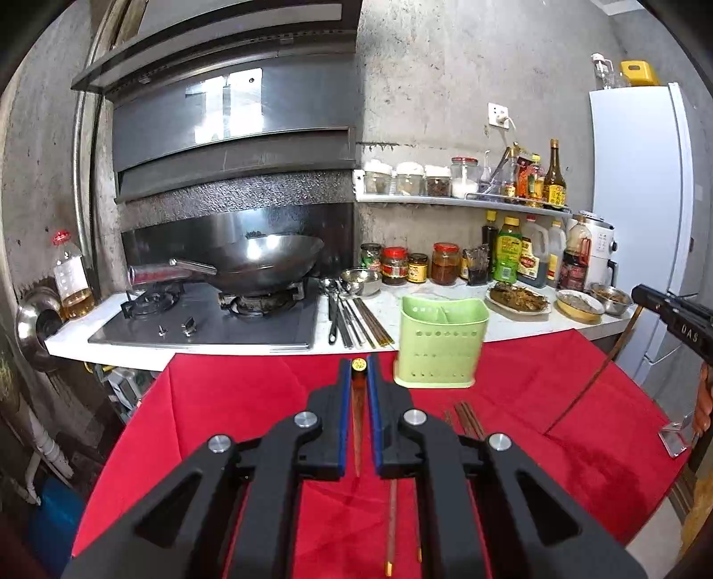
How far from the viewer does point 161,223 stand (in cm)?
79.8

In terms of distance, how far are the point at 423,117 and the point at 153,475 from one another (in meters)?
1.09

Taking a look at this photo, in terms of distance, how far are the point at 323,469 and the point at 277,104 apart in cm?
87.9

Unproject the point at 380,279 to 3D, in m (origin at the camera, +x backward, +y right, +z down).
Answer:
(-0.801, 0.071, -0.060)

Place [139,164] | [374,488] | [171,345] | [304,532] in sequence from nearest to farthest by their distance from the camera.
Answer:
[304,532] < [374,488] < [171,345] < [139,164]

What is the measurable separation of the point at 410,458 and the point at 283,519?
38 millimetres

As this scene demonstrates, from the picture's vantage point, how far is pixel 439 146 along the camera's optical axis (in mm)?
778

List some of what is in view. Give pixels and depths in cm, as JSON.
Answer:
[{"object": "red-clothed bench", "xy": [250, 401], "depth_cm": 40.5}]

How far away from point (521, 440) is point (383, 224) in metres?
0.74

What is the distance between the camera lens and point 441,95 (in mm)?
699

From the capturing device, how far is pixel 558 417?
1.087 feet

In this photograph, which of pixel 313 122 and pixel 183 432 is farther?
pixel 313 122

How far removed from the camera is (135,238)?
0.81 meters

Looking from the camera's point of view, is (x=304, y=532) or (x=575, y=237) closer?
(x=304, y=532)

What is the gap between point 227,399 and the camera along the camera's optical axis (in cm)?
40.3

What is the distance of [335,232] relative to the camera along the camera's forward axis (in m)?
0.87

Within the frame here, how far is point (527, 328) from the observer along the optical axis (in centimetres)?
60.9

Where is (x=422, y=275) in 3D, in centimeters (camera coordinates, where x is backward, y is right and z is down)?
(-89.0, 21.9, -8.3)
